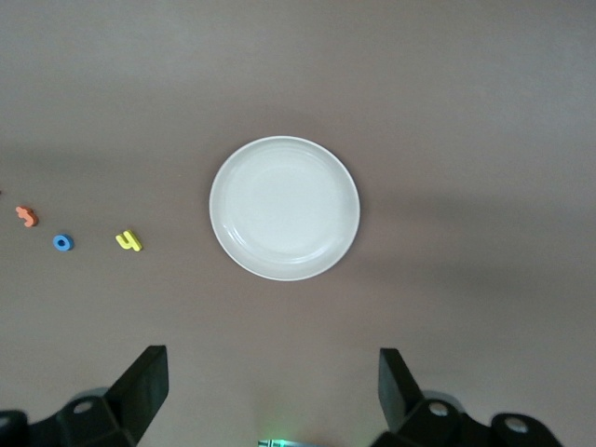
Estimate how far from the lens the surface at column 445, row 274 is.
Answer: 51.7 cm.
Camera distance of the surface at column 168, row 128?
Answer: 47.7 cm.
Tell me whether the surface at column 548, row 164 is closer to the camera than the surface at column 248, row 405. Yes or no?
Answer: Yes.
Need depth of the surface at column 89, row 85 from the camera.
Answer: 46.7 cm.
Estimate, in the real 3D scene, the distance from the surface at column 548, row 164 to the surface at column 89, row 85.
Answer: 60.4 cm.
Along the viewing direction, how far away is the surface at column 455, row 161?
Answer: 46.8 cm.
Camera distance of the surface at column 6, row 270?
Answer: 56.0 cm.
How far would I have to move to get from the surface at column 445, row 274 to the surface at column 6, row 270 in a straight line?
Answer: 67.2 cm.
